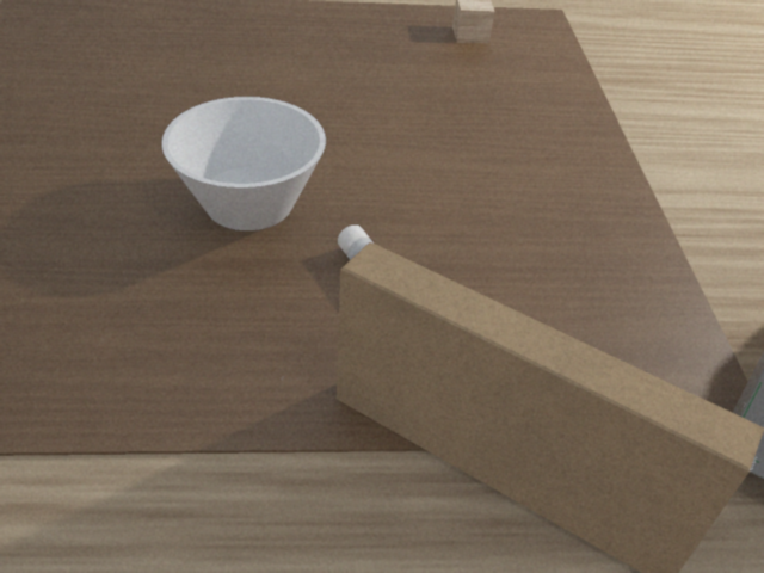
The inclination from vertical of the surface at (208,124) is 23°.
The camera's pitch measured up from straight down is 46°.
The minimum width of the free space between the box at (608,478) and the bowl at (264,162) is 90 millimeters.
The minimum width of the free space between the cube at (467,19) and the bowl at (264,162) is 197 millimeters.
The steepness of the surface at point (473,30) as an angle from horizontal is 90°.
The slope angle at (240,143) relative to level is 67°.
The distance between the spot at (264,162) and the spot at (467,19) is 216 millimeters.
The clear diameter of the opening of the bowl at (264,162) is 75 millimeters.
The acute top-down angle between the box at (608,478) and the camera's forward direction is 60°.
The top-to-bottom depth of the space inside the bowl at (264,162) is 33 millimeters.
